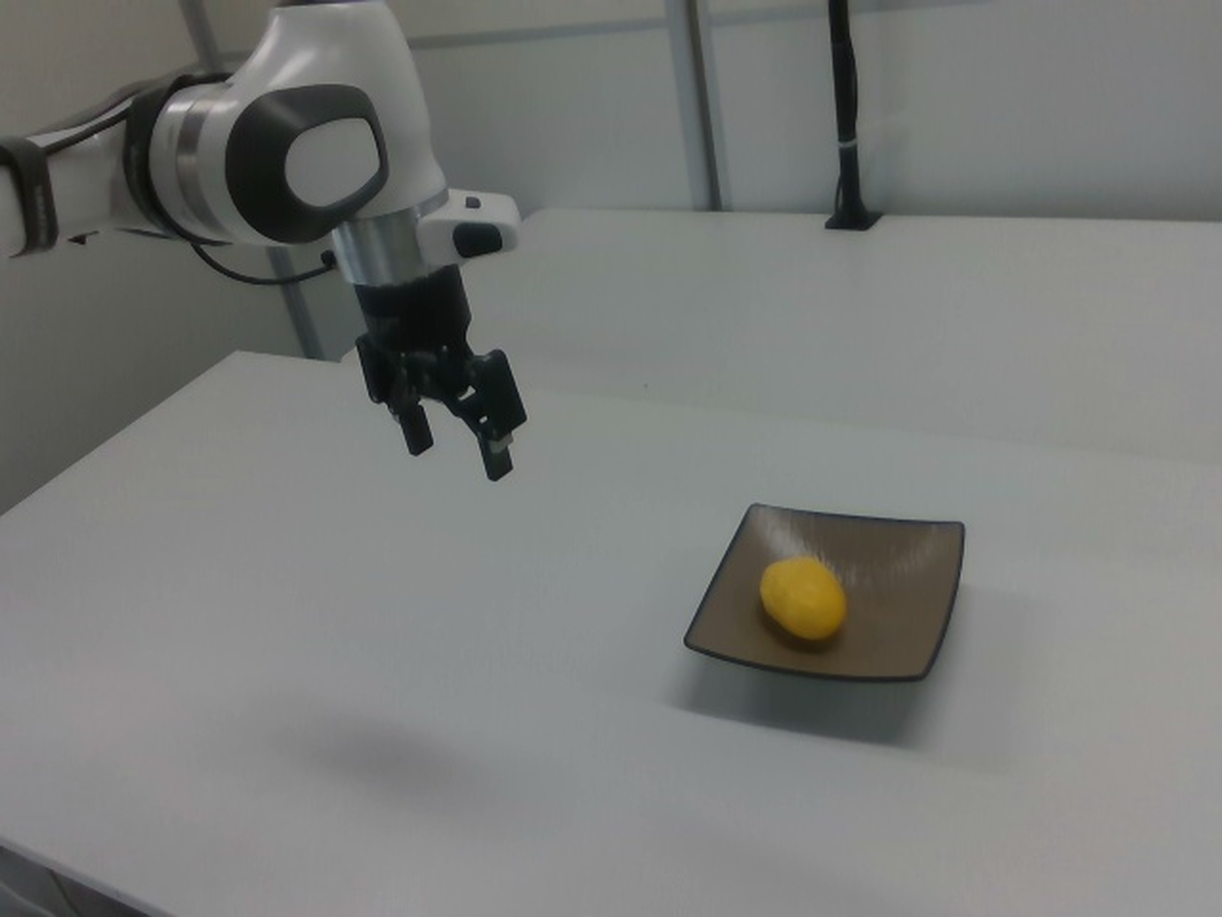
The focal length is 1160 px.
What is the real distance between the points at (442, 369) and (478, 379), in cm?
4.0
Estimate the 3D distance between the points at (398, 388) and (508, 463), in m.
0.103
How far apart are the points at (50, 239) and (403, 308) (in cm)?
22.3
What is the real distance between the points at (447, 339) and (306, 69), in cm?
20.7
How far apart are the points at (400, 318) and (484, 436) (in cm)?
10.6
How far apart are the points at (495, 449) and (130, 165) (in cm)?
30.8
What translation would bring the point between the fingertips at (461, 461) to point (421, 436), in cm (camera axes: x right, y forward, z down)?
-3.5, 2.1, -2.0
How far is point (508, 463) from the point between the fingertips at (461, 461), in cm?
5.6
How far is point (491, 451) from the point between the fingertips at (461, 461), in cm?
5.6
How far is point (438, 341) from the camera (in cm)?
81.9
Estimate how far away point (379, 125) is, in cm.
73.2
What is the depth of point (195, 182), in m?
0.679
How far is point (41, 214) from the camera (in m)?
0.674
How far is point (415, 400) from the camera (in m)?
0.919
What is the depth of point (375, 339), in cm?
82.8
